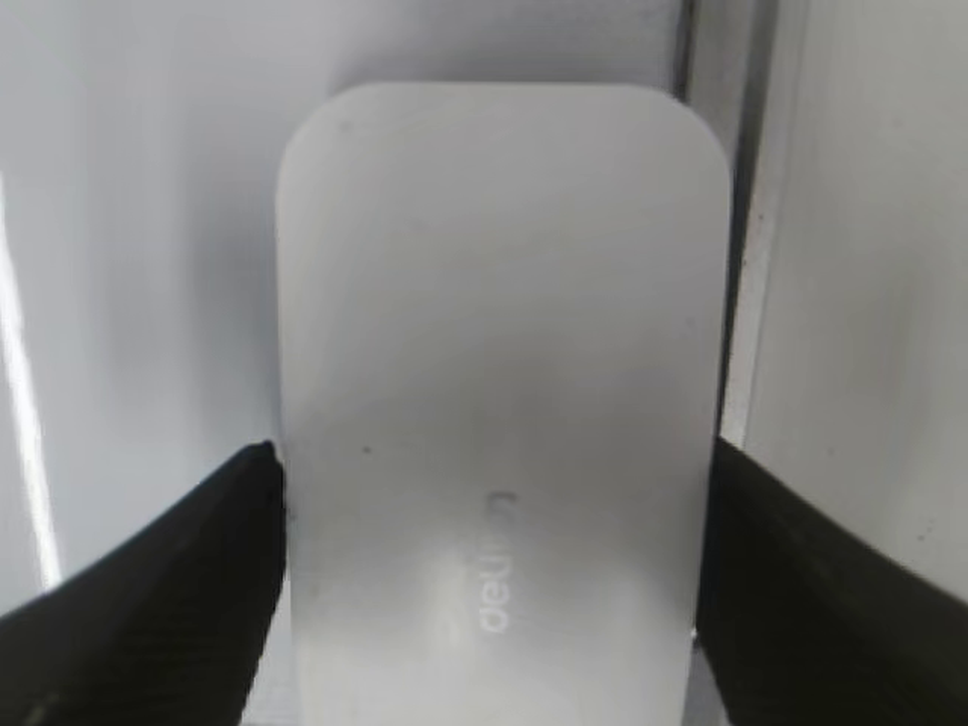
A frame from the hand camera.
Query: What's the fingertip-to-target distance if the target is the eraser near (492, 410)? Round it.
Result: 2 cm
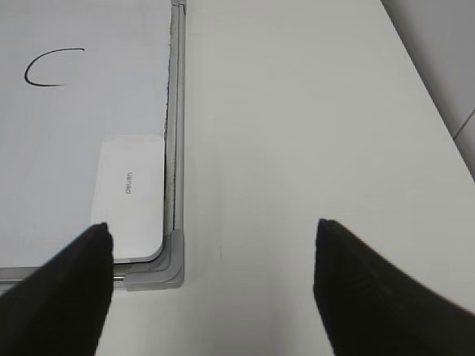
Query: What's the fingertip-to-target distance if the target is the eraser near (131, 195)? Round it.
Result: 25 cm
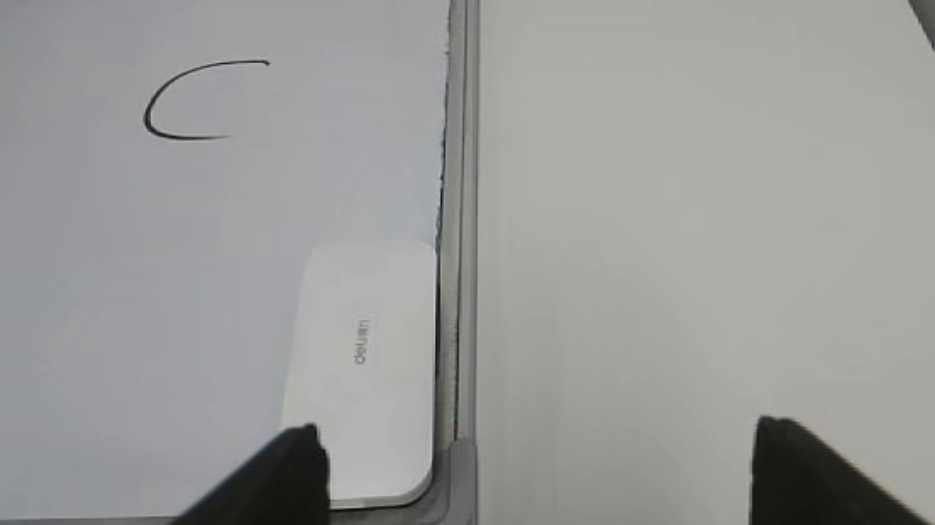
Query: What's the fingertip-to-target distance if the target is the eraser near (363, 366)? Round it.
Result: 25 cm
